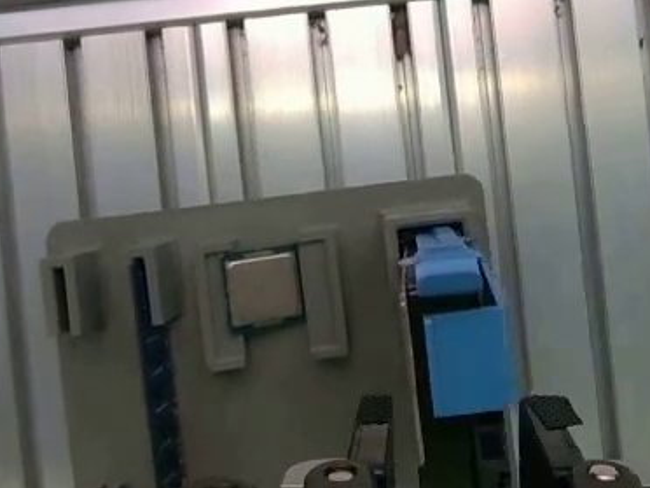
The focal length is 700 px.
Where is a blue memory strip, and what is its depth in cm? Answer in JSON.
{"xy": [158, 382], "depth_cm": 30.7}
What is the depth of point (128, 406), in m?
0.323
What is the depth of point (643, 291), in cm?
33.8
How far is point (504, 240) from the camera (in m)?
0.337
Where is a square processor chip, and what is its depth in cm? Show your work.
Location: (264, 289)
Endpoints: (259, 252), (267, 325)
Apparent size = √((267 − 259)² + (325 − 252)²) = 73 px
Real size ≈ 3.3 cm
Distance = focal length × real size ÷ apparent size = 700 × 3.3 ÷ 73 = 31.6 cm
